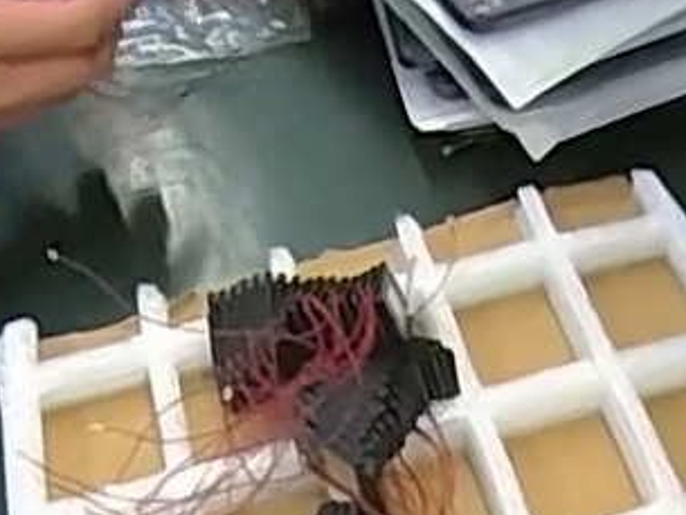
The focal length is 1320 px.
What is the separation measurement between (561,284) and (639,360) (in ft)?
0.128

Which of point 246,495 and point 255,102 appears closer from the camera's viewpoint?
point 246,495

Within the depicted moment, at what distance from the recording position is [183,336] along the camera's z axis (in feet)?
1.526

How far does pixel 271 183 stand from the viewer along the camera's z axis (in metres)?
0.554

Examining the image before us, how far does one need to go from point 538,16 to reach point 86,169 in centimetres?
20.4

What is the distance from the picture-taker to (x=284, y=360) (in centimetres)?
42.6

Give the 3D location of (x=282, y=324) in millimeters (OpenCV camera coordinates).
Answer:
(-19, 22, 429)

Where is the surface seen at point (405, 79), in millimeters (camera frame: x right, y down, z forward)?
(26, -74, 546)

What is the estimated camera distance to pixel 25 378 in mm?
460

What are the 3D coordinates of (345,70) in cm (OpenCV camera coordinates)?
(0.1, -8.2, 57.9)

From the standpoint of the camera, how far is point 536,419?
441mm

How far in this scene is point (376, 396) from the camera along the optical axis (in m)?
0.414

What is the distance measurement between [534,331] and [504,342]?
1.2cm

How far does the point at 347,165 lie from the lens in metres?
0.554

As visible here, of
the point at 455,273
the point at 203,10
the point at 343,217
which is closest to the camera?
the point at 455,273

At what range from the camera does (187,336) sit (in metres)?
0.464

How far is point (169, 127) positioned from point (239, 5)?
0.083 m

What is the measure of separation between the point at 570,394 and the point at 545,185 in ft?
0.389

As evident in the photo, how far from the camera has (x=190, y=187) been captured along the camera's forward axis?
0.557m

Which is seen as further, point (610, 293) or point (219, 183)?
point (219, 183)

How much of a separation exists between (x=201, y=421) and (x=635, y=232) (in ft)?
0.571

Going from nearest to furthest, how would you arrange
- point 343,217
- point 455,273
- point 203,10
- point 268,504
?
point 268,504 → point 455,273 → point 343,217 → point 203,10

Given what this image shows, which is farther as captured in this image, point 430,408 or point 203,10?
point 203,10
